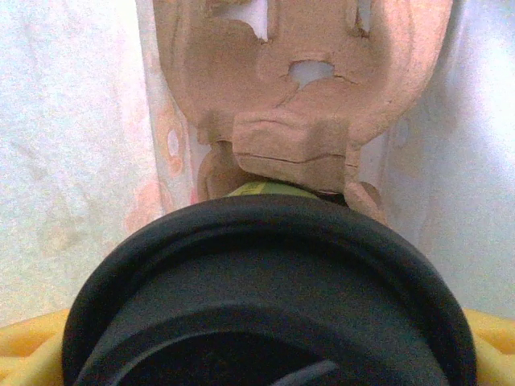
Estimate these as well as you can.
Tell me: which way should the gripper move sideways to line up with the brown pulp carrier at x=298, y=81, left or right? Answer: right
Seen from the camera, does the takeout coffee at x=265, y=273 appear closer or farther than the brown pulp carrier at x=298, y=81? Answer: closer
In this photo, would you say the brown pulp carrier at x=298, y=81 is down or up from the takeout coffee at x=265, y=273? Answer: up
